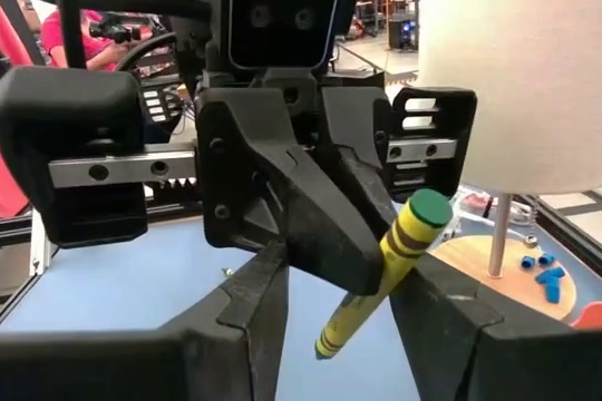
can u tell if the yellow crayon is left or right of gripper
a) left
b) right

b

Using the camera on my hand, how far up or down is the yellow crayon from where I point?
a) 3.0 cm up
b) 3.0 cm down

a

